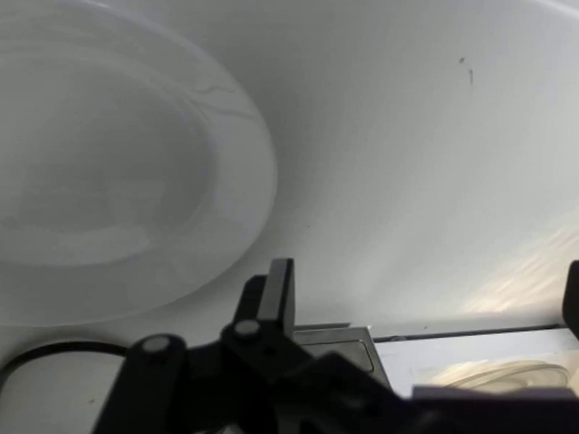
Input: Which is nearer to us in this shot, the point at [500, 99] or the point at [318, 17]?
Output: the point at [318, 17]
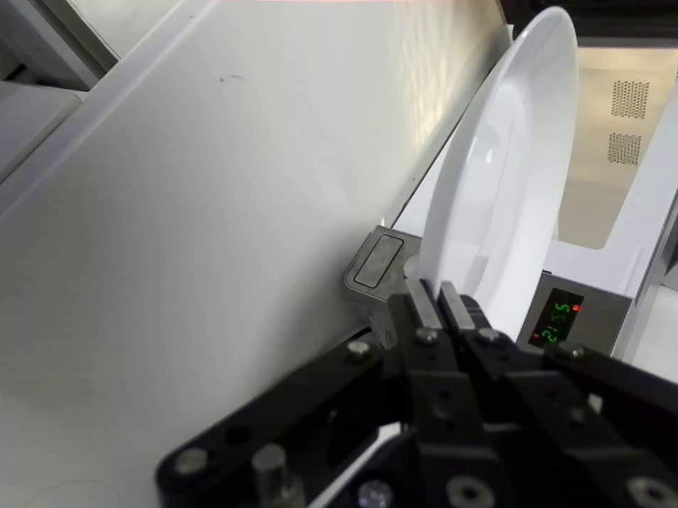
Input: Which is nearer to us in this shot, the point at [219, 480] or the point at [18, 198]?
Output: the point at [219, 480]
